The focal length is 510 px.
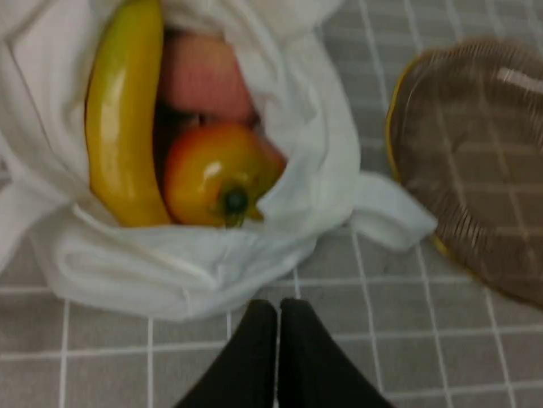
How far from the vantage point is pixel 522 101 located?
0.470 m

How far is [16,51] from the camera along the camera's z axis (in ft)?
0.832

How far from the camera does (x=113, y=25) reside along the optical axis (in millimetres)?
257

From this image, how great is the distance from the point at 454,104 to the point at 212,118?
231 mm

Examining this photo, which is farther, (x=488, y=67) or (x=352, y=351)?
(x=488, y=67)

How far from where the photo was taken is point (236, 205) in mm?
265

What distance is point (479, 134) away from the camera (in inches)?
17.00

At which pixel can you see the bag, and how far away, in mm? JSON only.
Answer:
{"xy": [177, 266], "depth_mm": 250}

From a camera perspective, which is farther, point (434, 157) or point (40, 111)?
point (434, 157)

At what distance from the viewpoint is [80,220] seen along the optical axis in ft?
0.745

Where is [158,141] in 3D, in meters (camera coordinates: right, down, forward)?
(-0.066, -0.036, 0.298)

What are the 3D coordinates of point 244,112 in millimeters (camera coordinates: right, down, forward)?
(-16, -53, 299)

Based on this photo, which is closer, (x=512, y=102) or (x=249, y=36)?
(x=249, y=36)

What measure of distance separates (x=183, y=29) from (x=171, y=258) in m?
0.135

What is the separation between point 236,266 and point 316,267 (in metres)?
0.098

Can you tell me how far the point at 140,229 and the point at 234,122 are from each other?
9.8cm

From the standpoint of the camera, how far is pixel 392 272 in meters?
0.350

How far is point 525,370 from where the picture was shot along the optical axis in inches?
13.58
